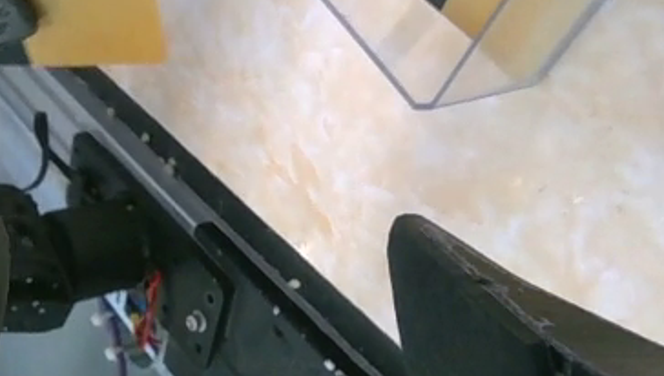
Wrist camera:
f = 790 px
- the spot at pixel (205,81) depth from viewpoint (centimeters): 46.1
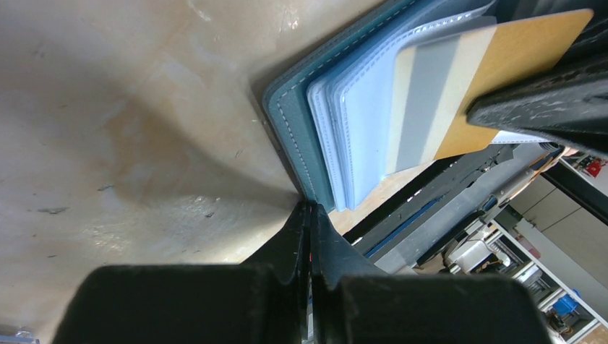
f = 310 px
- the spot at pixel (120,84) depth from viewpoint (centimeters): 6.1
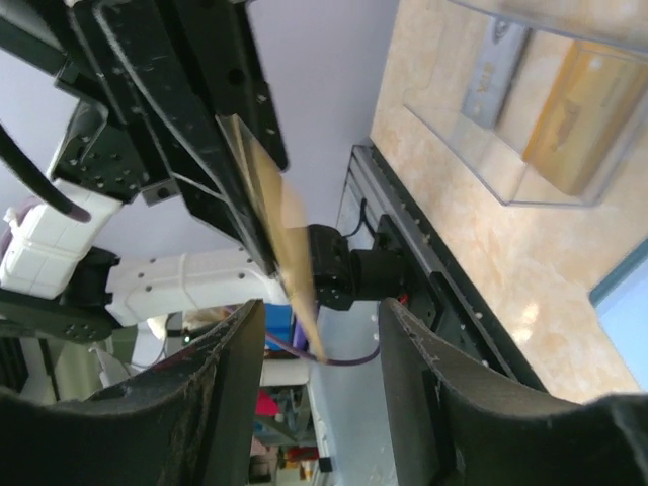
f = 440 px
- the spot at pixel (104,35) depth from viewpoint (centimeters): 18.2
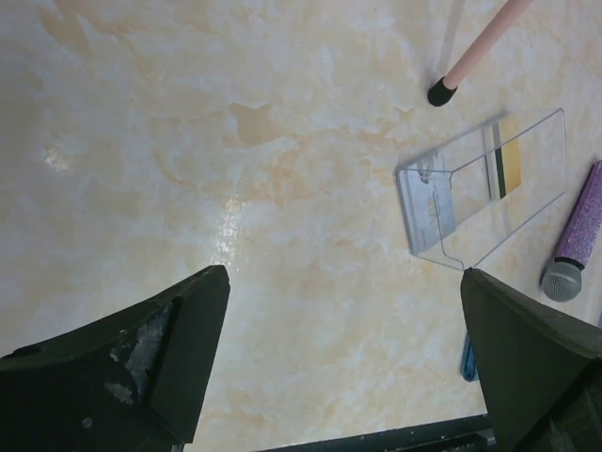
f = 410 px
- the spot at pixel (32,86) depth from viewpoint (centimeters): 21.7
